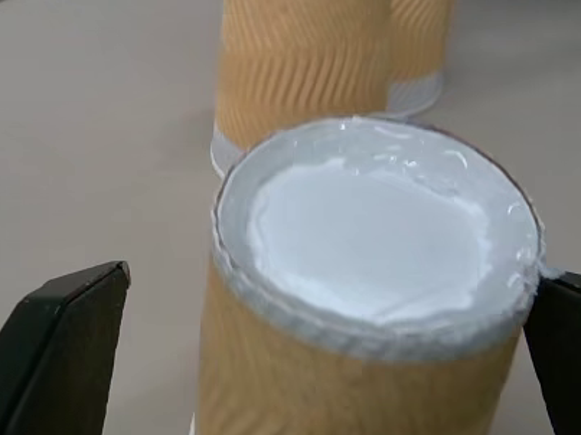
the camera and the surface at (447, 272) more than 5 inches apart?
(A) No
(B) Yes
A
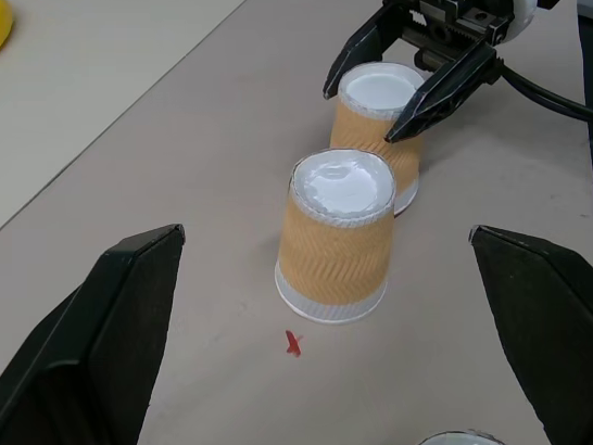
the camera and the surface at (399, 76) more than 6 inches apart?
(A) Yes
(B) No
A
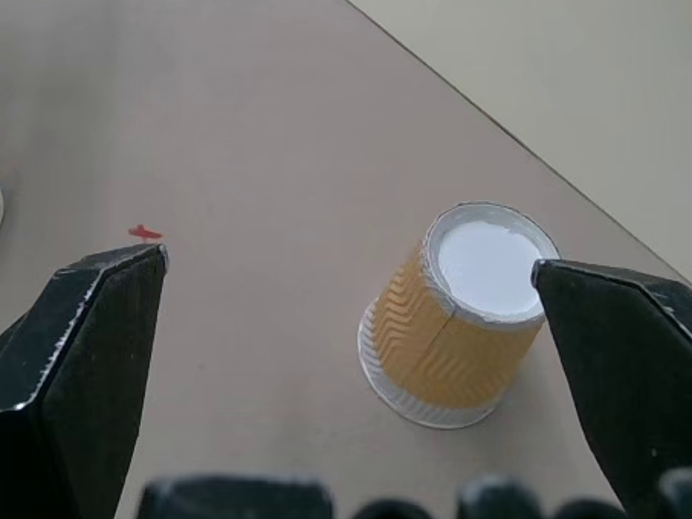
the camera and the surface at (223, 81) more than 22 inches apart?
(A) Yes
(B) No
B
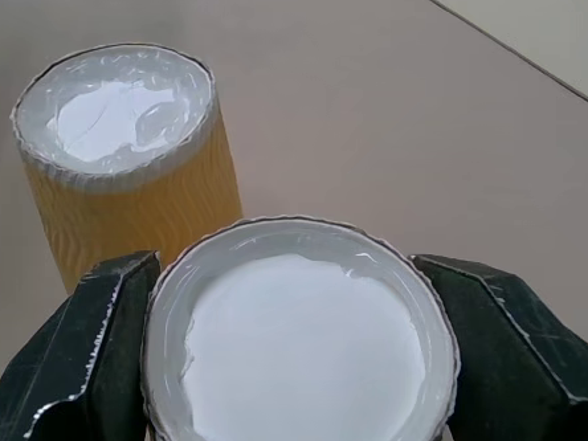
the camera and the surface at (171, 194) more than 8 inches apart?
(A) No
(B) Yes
A
